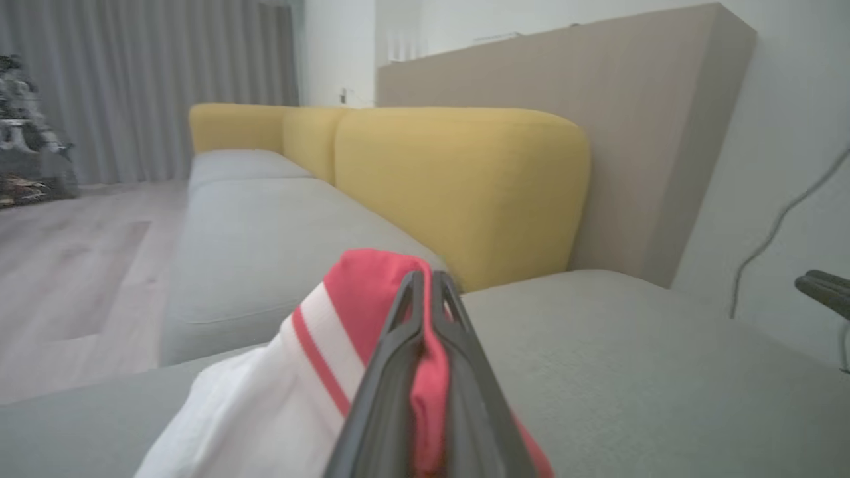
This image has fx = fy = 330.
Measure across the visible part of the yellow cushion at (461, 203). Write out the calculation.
Real size ~ 44.0 cm
Endpoints: (461, 286), (463, 108)
Size in pixels = sqrt((463 - 461)**2 + (286 - 108)**2) = 178 px
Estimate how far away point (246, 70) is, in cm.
299.7
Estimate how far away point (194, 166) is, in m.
1.835
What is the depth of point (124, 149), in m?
2.713
